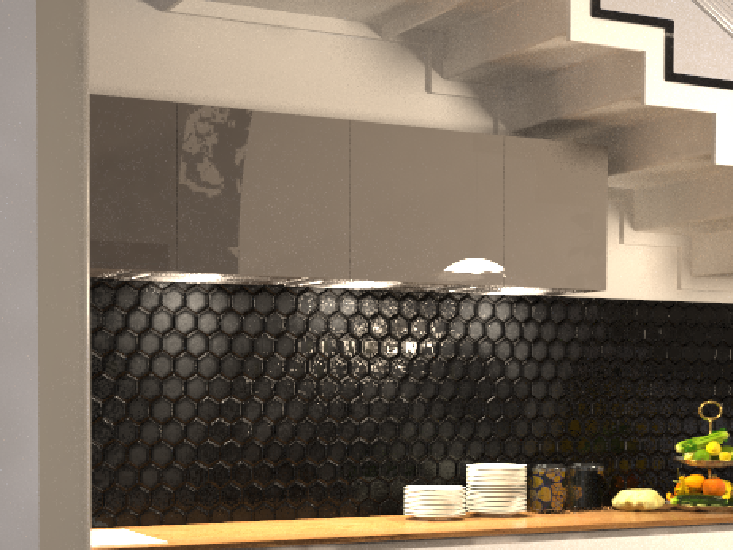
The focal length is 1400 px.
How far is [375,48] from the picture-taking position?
5.20 meters

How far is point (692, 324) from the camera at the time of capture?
5.77 m

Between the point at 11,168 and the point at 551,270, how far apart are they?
463 centimetres

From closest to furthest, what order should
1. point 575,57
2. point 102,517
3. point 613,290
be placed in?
point 102,517, point 575,57, point 613,290

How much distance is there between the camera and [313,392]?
16.3ft

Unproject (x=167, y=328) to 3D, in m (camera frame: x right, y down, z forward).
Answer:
(-0.67, 0.18, 4.74)

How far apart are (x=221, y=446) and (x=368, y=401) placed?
1.94 ft

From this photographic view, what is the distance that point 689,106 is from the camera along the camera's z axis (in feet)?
15.4

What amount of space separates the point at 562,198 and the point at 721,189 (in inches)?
23.9

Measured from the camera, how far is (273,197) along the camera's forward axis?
4578 millimetres

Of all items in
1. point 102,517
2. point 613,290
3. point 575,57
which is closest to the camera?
point 102,517

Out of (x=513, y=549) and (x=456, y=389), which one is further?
(x=456, y=389)

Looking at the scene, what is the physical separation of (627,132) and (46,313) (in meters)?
4.77

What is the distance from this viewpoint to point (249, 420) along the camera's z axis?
4.85 meters

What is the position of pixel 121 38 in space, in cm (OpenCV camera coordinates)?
(-81, -77, 477)

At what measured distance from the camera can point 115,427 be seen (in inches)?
182

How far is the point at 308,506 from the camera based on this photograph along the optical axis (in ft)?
16.2

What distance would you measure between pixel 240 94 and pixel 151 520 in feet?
4.91

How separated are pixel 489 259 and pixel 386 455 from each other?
2.65 feet

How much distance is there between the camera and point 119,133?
4.36 m

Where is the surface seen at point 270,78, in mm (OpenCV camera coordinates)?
(-334, -677, 5002)

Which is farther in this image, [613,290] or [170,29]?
[613,290]

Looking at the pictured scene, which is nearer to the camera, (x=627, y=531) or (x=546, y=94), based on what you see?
(x=627, y=531)
